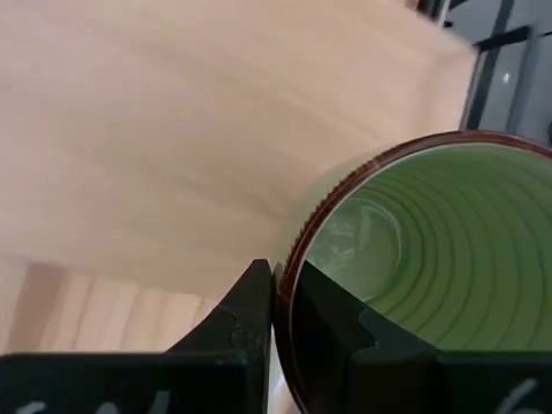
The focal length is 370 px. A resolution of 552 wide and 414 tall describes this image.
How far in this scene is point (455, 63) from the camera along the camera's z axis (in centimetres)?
25.2

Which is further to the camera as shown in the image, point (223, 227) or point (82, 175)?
point (223, 227)

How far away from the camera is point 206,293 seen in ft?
0.623

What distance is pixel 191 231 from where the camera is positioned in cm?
18.5

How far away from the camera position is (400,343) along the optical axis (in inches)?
2.46

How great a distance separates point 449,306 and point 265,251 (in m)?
0.092

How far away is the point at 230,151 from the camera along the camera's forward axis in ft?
0.627

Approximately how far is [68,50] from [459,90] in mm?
234

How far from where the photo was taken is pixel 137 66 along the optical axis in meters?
0.170

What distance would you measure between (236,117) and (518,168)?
125mm

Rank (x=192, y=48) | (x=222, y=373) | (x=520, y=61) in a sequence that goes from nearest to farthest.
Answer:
1. (x=222, y=373)
2. (x=192, y=48)
3. (x=520, y=61)

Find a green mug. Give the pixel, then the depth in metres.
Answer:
(458, 265), 0.149 metres

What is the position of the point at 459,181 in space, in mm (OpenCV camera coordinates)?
(62, -9, 130)

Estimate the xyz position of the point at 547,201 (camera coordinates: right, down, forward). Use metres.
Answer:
(0.083, -0.002, 0.119)

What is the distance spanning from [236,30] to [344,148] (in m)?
0.088

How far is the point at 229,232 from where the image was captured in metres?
0.193

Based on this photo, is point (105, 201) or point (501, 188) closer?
point (501, 188)

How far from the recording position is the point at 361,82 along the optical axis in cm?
22.2
